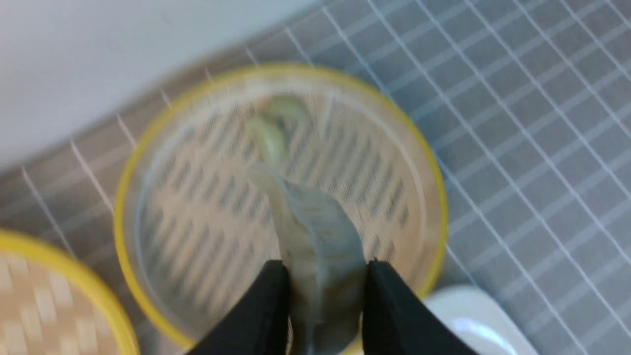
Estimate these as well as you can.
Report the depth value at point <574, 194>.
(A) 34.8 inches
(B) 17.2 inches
(B) 17.2 inches
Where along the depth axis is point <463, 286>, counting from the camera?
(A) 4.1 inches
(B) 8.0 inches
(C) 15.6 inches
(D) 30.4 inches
(C) 15.6 inches
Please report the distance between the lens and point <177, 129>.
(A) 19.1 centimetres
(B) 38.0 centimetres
(B) 38.0 centimetres
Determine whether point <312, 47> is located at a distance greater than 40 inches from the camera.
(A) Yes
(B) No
(B) No
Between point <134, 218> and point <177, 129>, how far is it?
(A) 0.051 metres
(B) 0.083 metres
(B) 0.083 metres
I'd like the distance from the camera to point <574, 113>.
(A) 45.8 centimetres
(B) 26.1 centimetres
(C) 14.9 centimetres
(A) 45.8 centimetres
